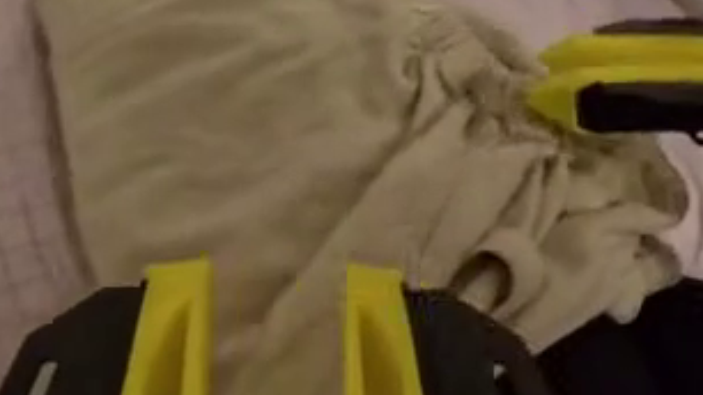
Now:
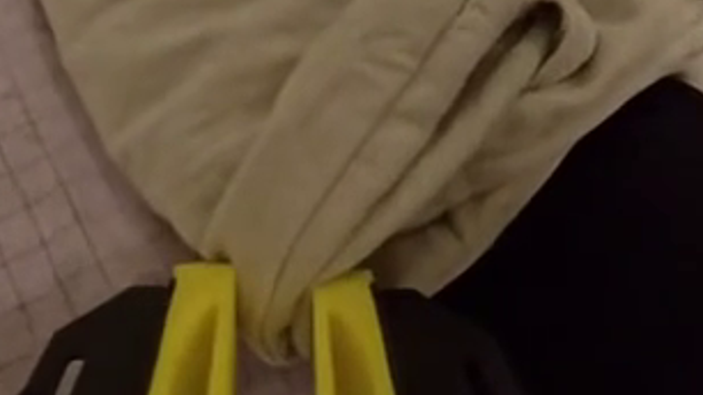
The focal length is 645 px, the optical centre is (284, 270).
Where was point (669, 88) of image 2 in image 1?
[596, 318]
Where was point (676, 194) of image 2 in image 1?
out of view
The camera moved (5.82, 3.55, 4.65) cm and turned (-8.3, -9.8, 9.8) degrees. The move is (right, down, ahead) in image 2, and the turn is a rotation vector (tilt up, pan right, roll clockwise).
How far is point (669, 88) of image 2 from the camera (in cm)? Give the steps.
In image 1: (596, 318)
Lens distortion: too large to triangulate
Estimated depth ~ 30.8 cm
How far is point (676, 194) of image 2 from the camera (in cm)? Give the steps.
In image 1: out of view, so can't triangulate
Estimated depth ~ 28.8 cm
